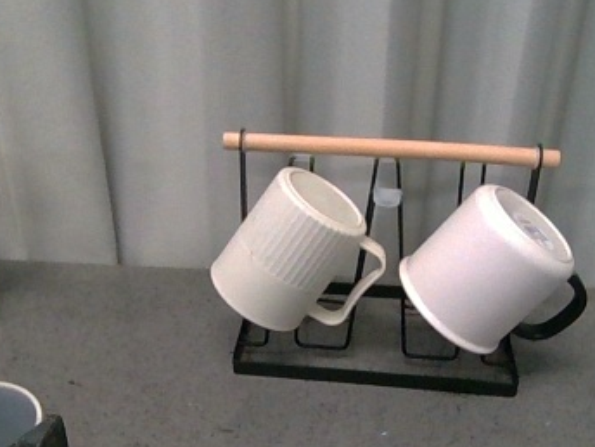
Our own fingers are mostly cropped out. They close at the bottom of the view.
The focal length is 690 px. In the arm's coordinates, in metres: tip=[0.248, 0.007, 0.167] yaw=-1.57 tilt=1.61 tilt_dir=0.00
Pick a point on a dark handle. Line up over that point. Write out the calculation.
Dark handle: at (545, 330)
Spot straight below the gripper: below the picture
Offset right in the picture: about 0.180 m
Offset up in the picture: about 0.356 m
Picture right, in the arm's axes = (cos(yaw), sin(yaw)) = (cos(-1.57), sin(-1.57)) = (0.001, -1.000)
Picture up, in the arm's axes = (-sin(yaw), cos(yaw)) = (1.000, 0.001)
Move = offset right * picture right + offset up * picture up = 0.180 * (0.001, -1.000) + 0.356 * (1.000, 0.001) = (0.356, -0.180) m
Target = tip + move = (0.248, 0.007) + (0.356, -0.180) = (0.604, -0.173) m
Distance to move = sqrt(0.356^2 + (-0.180)^2) = 0.399 m
Lined up to begin with (within 0.02 m)? 0.399 >= 0.02, so no
